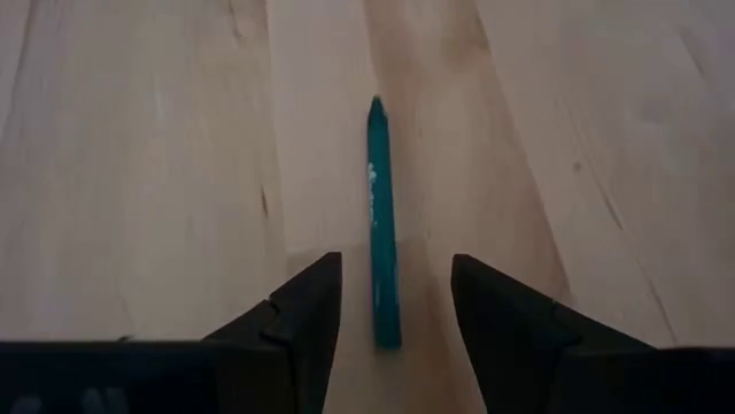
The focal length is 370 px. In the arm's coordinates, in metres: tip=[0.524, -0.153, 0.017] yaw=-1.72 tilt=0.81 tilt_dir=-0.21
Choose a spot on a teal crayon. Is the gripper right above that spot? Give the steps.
Teal crayon: at (381, 219)
Where the gripper would land: (398, 287)
Gap right in the picture ≈ -0.005 m
Gap up in the picture ≈ 0.022 m
Picture right, in the arm's axes = (cos(yaw), sin(yaw)) = (cos(-1.72), sin(-1.72)) = (-0.149, -0.989)
Picture up, in the arm's axes = (-sin(yaw), cos(yaw)) = (0.989, -0.149)
Move = gap right × picture right + gap up × picture up = -0.005 × (-0.149, -0.989) + 0.022 × (0.989, -0.149) = (0.023, 0.002) m
New position = tip + move = (0.524, -0.153) + (0.023, 0.002) = (0.547, -0.151) m
Length of the move = √(0.023² + 0.002²) = 0.023 m
Lined up (within 0.02 m)? 0.023 ≥ 0.02, so no
